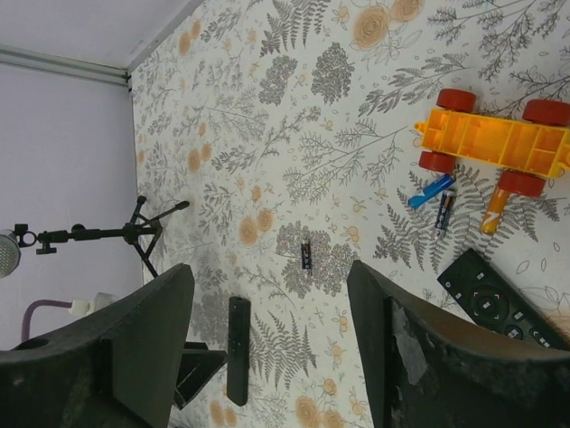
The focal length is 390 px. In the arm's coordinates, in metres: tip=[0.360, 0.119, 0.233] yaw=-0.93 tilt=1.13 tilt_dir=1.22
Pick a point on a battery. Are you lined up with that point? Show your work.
Battery: at (448, 194)
Where the gripper would land if lowered vertically: (502, 241)
Offset right in the picture ≈ -0.037 m
Offset up in the picture ≈ 0.037 m
Picture right, in the arm's axes = (cos(yaw), sin(yaw)) = (cos(-0.93), sin(-0.93)) = (0.598, -0.802)
Picture up, in the arm's axes = (-sin(yaw), cos(yaw)) = (0.802, 0.598)
Move = offset right × picture right + offset up × picture up = -0.037 × (0.598, -0.802) + 0.037 × (0.802, 0.598) = (0.008, 0.052) m
Goal = tip + move = (0.360, 0.119) + (0.008, 0.052) = (0.368, 0.171) m
Length of the move = √(0.008² + 0.052²) = 0.053 m
Lined up (within 0.02 m)? 0.053 ≥ 0.02, so no
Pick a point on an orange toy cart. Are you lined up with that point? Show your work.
Orange toy cart: at (526, 147)
Where the gripper would land if lowered vertically: (502, 241)
Offset right in the picture ≈ 0.024 m
Offset up in the picture ≈ 0.066 m
Picture right, in the arm's axes = (cos(yaw), sin(yaw)) = (cos(-0.93), sin(-0.93)) = (0.598, -0.802)
Picture up, in the arm's axes = (-sin(yaw), cos(yaw)) = (0.802, 0.598)
Move = offset right × picture right + offset up × picture up = 0.024 × (0.598, -0.802) + 0.066 × (0.802, 0.598) = (0.067, 0.020) m
Goal = tip + move = (0.360, 0.119) + (0.067, 0.020) = (0.427, 0.139) m
Length of the move = √(0.067² + 0.020²) = 0.070 m
Lined up (within 0.02 m)? 0.070 ≥ 0.02, so no
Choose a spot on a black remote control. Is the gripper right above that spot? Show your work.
Black remote control: at (238, 339)
Where the gripper would land if lowered vertically: (502, 241)
Offset right in the picture ≈ -0.335 m
Offset up in the picture ≈ -0.152 m
Picture right, in the arm's axes = (cos(yaw), sin(yaw)) = (cos(-0.93), sin(-0.93)) = (0.598, -0.802)
Picture up, in the arm's axes = (-sin(yaw), cos(yaw)) = (0.802, 0.598)
Move = offset right × picture right + offset up × picture up = -0.335 × (0.598, -0.802) + (-0.152) × (0.802, 0.598) = (-0.322, 0.178) m
Goal = tip + move = (0.360, 0.119) + (-0.322, 0.178) = (0.038, 0.297) m
Length of the move = √((-0.322)² + 0.178²) = 0.368 m
Lined up (within 0.02 m)? 0.368 ≥ 0.02, so no
